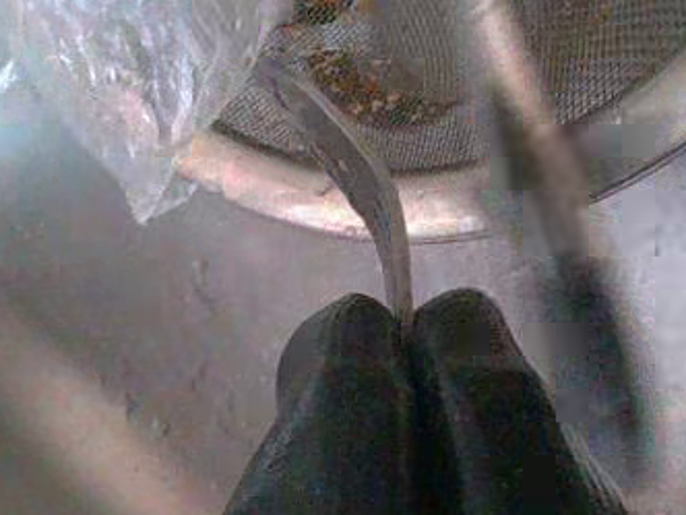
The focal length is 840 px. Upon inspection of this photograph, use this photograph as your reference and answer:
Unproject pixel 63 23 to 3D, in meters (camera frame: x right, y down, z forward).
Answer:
(-0.045, -0.038, 0.134)

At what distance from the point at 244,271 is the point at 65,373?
0.329 feet

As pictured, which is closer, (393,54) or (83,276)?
(393,54)

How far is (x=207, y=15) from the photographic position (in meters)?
0.124

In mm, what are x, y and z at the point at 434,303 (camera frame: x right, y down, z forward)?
(10, 5, 93)

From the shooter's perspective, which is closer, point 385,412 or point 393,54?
point 385,412

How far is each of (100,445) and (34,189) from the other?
0.092m

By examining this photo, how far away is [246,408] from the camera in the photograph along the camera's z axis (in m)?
0.259

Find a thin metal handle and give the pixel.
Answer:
[356,197]

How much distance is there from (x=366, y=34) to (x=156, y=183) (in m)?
0.071

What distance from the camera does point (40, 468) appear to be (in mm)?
289

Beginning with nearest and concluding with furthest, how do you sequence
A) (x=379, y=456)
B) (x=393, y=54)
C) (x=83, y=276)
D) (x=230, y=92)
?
(x=379, y=456) < (x=230, y=92) < (x=393, y=54) < (x=83, y=276)

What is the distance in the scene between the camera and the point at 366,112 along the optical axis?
198mm

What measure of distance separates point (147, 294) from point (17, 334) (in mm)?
66

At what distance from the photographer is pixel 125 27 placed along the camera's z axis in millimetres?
130

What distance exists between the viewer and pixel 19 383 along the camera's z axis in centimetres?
29.7

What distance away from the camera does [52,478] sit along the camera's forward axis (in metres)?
0.288

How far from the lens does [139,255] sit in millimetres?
258
